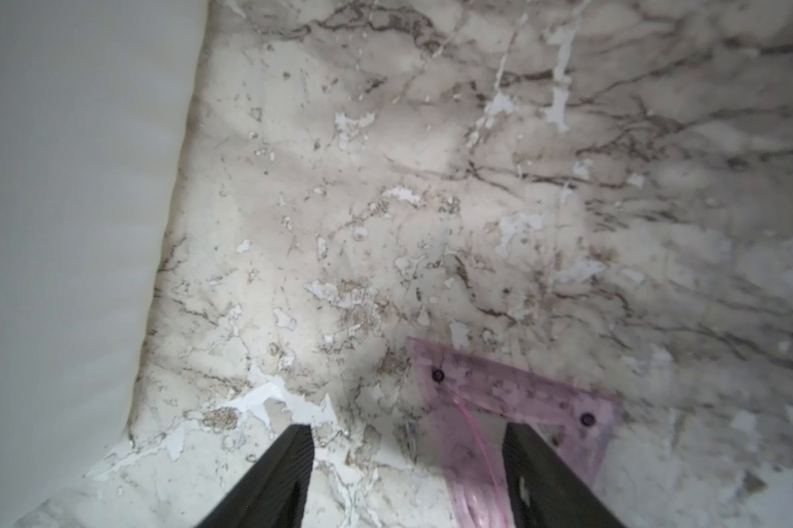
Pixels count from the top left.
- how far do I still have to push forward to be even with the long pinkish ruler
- 1.4 centimetres
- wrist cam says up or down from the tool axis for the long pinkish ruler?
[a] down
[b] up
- [b] up
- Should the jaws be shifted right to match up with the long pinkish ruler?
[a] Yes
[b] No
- [a] Yes
